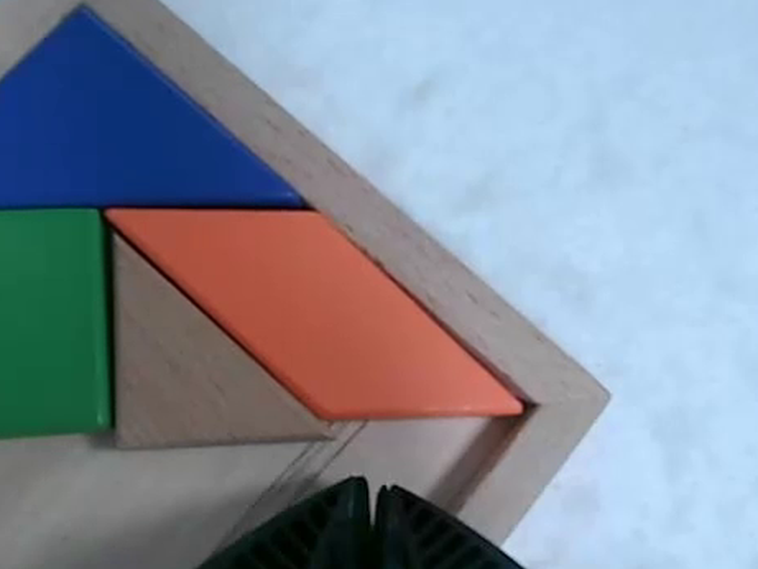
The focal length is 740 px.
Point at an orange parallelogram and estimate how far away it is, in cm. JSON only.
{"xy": [313, 314], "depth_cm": 11.8}
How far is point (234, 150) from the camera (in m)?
0.118
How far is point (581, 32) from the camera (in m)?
0.138
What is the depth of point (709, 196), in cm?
13.9
